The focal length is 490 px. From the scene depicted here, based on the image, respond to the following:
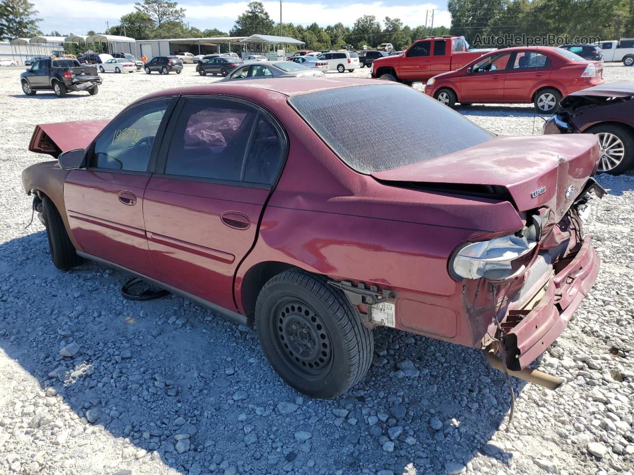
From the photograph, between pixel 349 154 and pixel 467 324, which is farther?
pixel 349 154

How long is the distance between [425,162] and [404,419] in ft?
4.53

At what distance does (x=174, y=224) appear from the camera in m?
3.07

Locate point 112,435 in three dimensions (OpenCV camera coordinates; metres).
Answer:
(-1.08, 1.04, 2.56)

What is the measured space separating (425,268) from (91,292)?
3.19 meters

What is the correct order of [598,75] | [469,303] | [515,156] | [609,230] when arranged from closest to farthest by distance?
1. [469,303]
2. [515,156]
3. [609,230]
4. [598,75]

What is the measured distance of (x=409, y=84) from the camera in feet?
61.5

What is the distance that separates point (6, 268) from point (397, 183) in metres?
4.12

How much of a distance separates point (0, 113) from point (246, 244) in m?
17.5

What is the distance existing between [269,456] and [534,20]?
6303cm

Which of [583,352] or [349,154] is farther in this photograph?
[583,352]

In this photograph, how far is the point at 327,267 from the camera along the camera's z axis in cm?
233

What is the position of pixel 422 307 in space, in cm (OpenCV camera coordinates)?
(47, 31, 215)

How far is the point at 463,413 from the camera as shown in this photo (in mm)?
2600

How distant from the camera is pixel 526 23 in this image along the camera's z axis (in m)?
57.9

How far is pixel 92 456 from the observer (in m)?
2.42

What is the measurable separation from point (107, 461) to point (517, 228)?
2.20 m

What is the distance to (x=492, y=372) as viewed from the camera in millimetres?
2941

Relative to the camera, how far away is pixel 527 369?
234cm

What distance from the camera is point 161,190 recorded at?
3.14 meters

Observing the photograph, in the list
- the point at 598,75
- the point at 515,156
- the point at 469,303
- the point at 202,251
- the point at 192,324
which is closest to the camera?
the point at 469,303

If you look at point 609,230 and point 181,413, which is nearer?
point 181,413

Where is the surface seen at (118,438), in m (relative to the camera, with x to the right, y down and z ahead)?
(-1.04, 1.05, 2.54)
